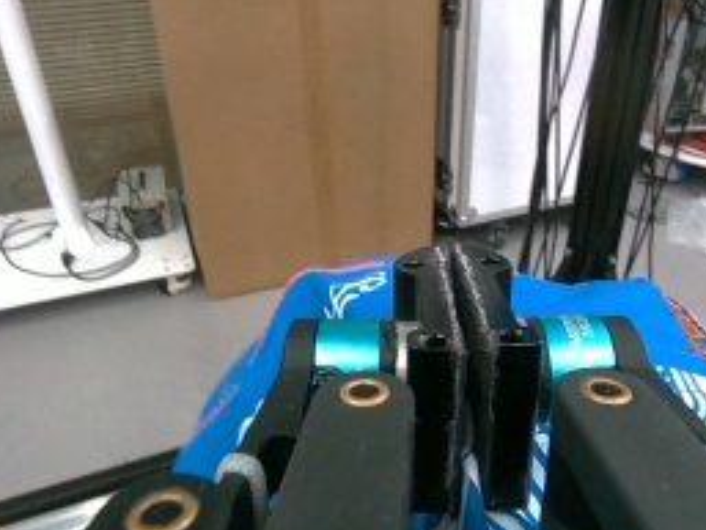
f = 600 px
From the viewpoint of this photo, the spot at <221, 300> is 1.78m away.
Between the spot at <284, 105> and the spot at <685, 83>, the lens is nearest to the spot at <284, 105>.
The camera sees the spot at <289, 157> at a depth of 1.65m.
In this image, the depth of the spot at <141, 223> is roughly 1.94m.
